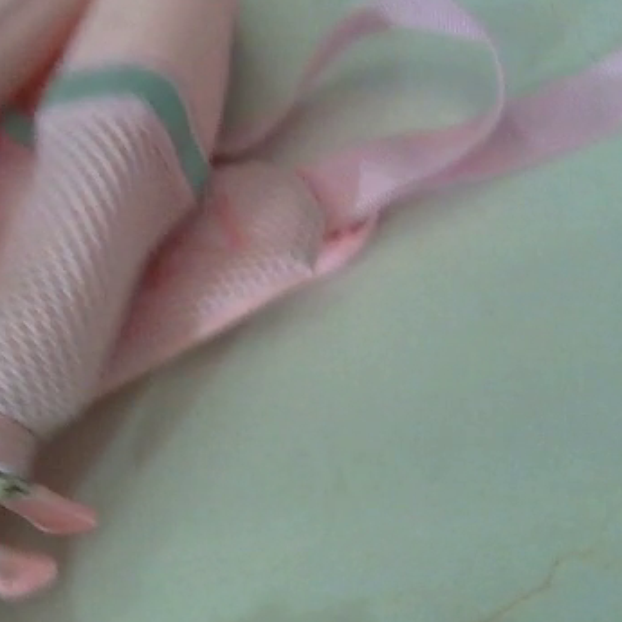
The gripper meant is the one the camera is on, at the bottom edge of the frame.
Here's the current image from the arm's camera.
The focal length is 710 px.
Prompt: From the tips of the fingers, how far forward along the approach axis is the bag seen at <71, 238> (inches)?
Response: 3 in

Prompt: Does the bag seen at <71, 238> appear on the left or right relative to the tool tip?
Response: left

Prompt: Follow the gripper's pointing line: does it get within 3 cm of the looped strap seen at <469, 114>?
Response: nope

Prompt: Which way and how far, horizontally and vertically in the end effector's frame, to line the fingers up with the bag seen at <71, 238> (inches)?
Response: left 2 in, then up 1 in

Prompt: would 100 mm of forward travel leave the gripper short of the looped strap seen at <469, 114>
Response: yep

